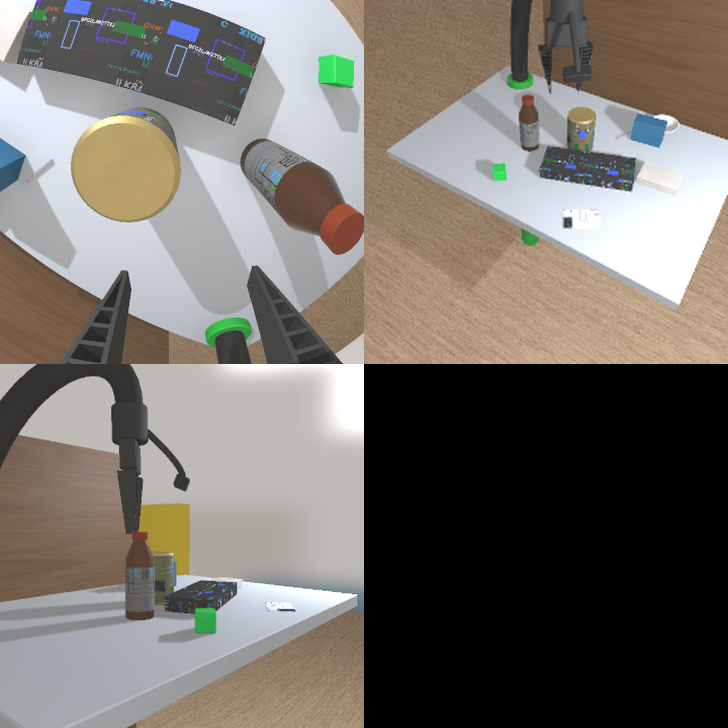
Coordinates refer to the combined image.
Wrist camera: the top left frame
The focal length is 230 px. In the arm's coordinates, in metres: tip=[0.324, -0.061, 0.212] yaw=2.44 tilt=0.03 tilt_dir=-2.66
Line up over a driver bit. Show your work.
Driver bit: at (38, 172)
Going straight down, the gripper lands at: (178, 182)
Gap right in the image ~ -0.173 m
Gap up in the image ~ 0.019 m
Image right, in the arm's axes = (cos(yaw), sin(yaw)) = (cos(2.44), sin(2.44)) = (-0.764, 0.645)
Image up, in the arm's axes = (-sin(yaw), cos(yaw)) = (-0.645, -0.764)
Move = gap right * image right + gap up * image up = -0.173 * (-0.764, 0.645) + 0.019 * (-0.645, -0.764) = (0.120, -0.126) m
New position = tip + move = (0.324, -0.061) + (0.120, -0.126) = (0.444, -0.187) m
Length of the move = sqrt(0.120**2 + (-0.126)**2) = 0.174 m
Lined up before moving (within 0.02 m)? 0.174 >= 0.02, so no
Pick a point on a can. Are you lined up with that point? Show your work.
Can: at (128, 165)
Going straight down, the gripper lands at: (178, 182)
Gap right in the image ~ -0.036 m
Gap up in the image ~ 0.056 m
Image right, in the arm's axes = (cos(yaw), sin(yaw)) = (cos(2.44), sin(2.44)) = (-0.764, 0.645)
Image up, in the arm's axes = (-sin(yaw), cos(yaw)) = (-0.645, -0.764)
Move = gap right * image right + gap up * image up = -0.036 * (-0.764, 0.645) + 0.056 * (-0.645, -0.764) = (-0.009, -0.066) m
New position = tip + move = (0.324, -0.061) + (-0.009, -0.066) = (0.315, -0.127) m
Length of the move = sqrt((-0.009)**2 + (-0.066)**2) = 0.067 m
Lined up (within 0.02 m)? 0.067 >= 0.02, so no
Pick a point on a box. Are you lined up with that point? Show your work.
Box: at (148, 50)
Going straight down, the gripper lands at: (178, 182)
Gap right in the image ~ -0.026 m
Gap up in the image ~ 0.141 m
Image right, in the arm's axes = (cos(yaw), sin(yaw)) = (cos(2.44), sin(2.44)) = (-0.764, 0.645)
Image up, in the arm's axes = (-sin(yaw), cos(yaw)) = (-0.645, -0.764)
Move = gap right * image right + gap up * image up = -0.026 * (-0.764, 0.645) + 0.141 * (-0.645, -0.764) = (-0.071, -0.124) m
New position = tip + move = (0.324, -0.061) + (-0.071, -0.124) = (0.253, -0.185) m
Length of the move = sqrt((-0.071)**2 + (-0.124)**2) = 0.143 m
Lined up (within 0.02 m)? 0.143 >= 0.02, so no
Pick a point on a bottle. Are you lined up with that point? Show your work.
Bottle: at (302, 194)
Going straight down, the gripper lands at: (178, 182)
Gap right in the image ~ 0.080 m
Gap up in the image ~ 0.037 m, after correcting for the viewing angle (in raw pixels, the point is below the landing spot)
Image right, in the arm's axes = (cos(yaw), sin(yaw)) = (cos(2.44), sin(2.44)) = (-0.764, 0.645)
Image up, in the arm's axes = (-sin(yaw), cos(yaw)) = (-0.645, -0.764)
Move = gap right * image right + gap up * image up = 0.080 * (-0.764, 0.645) + 0.037 * (-0.645, -0.764) = (-0.085, 0.023) m
New position = tip + move = (0.324, -0.061) + (-0.085, 0.023) = (0.239, -0.038) m
Length of the move = sqrt((-0.085)**2 + 0.023**2) = 0.088 m
Lined up (within 0.02 m)? 0.088 >= 0.02, so no
